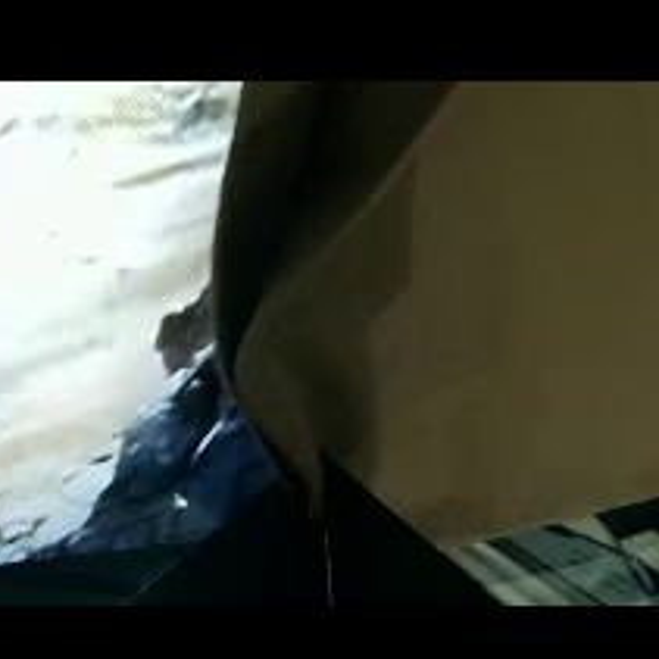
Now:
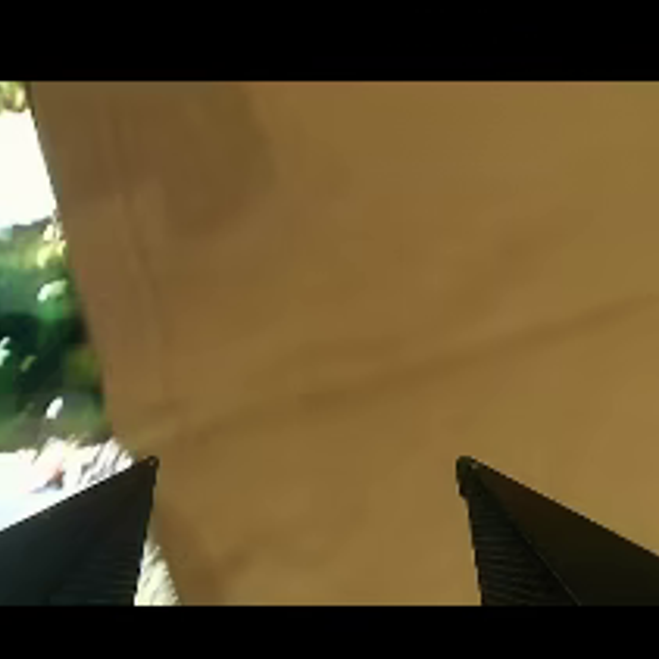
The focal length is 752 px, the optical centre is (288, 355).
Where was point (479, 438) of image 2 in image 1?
out of view
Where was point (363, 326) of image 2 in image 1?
out of view
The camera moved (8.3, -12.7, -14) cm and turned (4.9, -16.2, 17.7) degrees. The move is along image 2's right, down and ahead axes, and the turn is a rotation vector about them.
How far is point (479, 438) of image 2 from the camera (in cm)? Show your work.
In image 1: out of view, so can't triangulate
Depth ≈ 32.4 cm
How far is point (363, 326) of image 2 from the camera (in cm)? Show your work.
In image 1: out of view, so can't triangulate
Depth ≈ 29.2 cm
